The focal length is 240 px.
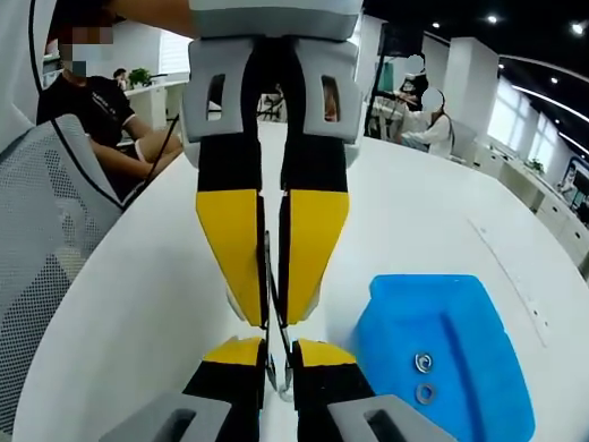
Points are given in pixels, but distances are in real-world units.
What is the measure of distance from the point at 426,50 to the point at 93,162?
199.58 inches

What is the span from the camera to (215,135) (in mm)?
81

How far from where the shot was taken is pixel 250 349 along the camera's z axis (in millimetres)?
87

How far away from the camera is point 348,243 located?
0.27 m

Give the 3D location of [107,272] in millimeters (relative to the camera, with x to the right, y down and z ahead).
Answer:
(-183, 49, 178)

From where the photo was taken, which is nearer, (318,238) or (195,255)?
(318,238)

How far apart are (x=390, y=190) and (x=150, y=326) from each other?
16.32 inches

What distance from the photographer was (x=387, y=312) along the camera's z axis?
13.7 centimetres

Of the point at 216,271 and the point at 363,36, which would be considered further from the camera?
the point at 363,36

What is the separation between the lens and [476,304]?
161 millimetres

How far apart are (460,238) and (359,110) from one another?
34.5 centimetres

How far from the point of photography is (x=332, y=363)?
8.1 cm

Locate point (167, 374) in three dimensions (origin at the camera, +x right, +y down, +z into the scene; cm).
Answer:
(-8.7, 10.5, 12.3)

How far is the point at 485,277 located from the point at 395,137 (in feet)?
6.96

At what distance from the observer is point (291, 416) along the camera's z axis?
0.12m

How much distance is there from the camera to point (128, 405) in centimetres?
9.4

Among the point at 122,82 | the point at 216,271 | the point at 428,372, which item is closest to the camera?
the point at 428,372
